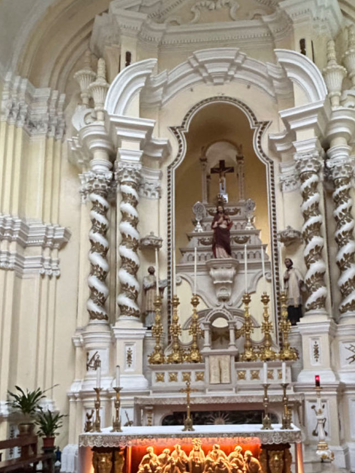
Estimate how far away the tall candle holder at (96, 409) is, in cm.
447.7
